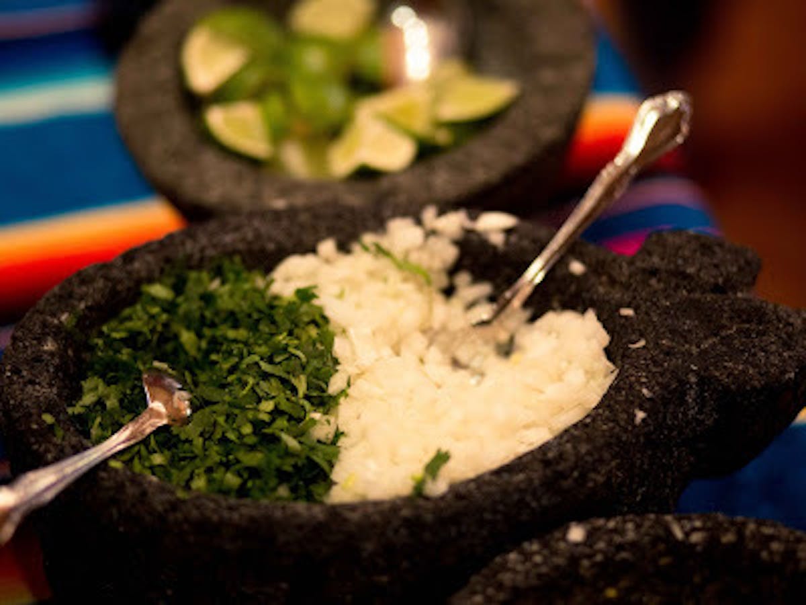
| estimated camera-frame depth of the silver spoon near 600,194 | 23.0in. |
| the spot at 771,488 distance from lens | 22.9in. |
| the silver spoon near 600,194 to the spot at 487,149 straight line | 3.4in. |
